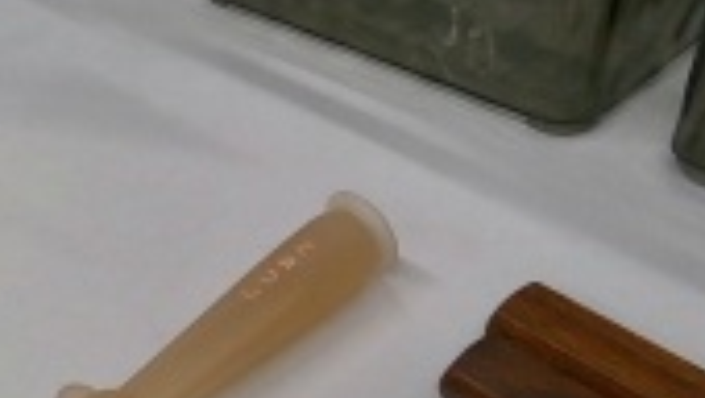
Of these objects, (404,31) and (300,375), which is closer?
(300,375)

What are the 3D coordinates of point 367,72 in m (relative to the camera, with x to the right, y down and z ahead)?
(0.003, -0.036, 0.274)

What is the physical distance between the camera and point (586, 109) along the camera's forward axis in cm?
24.0

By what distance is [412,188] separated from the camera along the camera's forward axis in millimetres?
231

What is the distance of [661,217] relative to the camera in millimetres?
217

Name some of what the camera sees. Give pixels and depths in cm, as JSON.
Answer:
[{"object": "amber plastic spoon", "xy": [234, 329], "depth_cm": 18.3}]

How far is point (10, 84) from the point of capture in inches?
11.29

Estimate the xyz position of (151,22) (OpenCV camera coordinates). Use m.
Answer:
(-0.069, -0.060, 0.310)

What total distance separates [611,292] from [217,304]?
0.08 m

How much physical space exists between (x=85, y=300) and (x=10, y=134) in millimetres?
83

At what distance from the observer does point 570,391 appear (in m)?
0.17

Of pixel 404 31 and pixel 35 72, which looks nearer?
pixel 404 31

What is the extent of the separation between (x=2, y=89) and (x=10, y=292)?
10.0 centimetres

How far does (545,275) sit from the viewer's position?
204 mm

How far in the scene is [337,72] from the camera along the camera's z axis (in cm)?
27.6

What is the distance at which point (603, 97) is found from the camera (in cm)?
24.2

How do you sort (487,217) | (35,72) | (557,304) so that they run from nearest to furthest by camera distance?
(557,304), (487,217), (35,72)

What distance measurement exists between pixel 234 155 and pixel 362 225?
62 millimetres
